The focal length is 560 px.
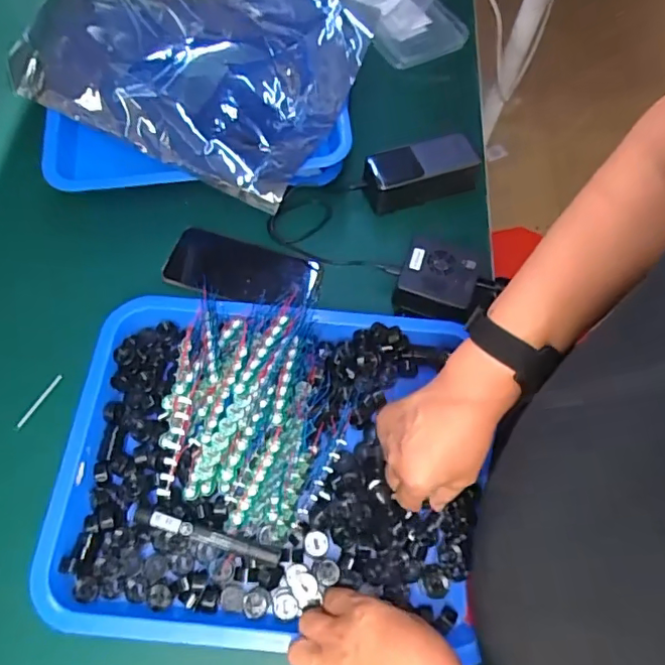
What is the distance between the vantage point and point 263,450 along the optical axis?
19.28 inches

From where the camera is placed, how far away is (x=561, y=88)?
1.668 metres

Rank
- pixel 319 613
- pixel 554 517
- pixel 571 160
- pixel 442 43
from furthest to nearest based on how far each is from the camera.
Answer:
pixel 571 160 > pixel 442 43 > pixel 319 613 > pixel 554 517

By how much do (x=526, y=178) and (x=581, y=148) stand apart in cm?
22.4

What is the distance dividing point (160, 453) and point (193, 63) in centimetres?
40.9

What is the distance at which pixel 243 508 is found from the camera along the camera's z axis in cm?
48.1

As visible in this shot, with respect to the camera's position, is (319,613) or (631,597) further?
(319,613)

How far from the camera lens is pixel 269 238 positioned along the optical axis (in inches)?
24.97

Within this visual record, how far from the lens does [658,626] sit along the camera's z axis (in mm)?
205

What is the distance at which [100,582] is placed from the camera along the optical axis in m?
0.468

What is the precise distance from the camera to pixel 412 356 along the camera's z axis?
0.566m

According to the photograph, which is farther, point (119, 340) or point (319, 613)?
point (119, 340)

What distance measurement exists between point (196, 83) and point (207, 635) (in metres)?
0.543

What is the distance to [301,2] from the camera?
627mm

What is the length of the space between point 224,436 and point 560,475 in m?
0.292

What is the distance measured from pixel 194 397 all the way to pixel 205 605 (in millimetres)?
172

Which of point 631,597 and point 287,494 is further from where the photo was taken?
point 287,494

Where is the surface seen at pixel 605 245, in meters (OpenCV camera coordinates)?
(0.181, -0.058, 0.373)

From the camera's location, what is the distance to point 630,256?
1.194 ft

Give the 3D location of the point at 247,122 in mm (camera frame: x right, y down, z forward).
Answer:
(-92, -226, 598)

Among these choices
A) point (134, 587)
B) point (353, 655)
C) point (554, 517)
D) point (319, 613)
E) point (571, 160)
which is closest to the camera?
point (554, 517)

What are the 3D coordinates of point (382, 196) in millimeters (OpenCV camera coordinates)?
(59, -161, 665)

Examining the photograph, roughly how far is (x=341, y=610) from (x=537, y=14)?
0.922 m
